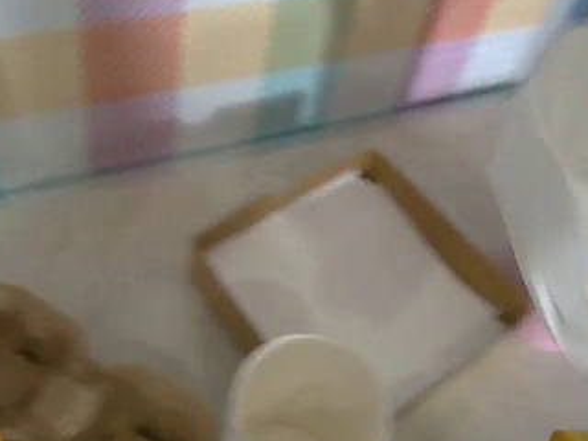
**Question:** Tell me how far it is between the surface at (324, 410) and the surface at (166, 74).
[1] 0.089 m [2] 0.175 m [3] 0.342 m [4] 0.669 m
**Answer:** [3] 0.342 m

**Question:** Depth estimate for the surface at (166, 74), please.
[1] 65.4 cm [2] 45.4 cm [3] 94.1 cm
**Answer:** [1] 65.4 cm

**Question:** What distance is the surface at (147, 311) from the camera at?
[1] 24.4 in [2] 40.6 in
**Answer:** [1] 24.4 in

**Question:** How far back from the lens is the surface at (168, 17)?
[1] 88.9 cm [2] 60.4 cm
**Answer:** [2] 60.4 cm

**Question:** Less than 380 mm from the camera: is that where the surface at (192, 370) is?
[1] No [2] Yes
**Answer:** [1] No

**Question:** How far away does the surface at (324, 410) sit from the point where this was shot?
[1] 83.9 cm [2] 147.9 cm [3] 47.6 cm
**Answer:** [3] 47.6 cm

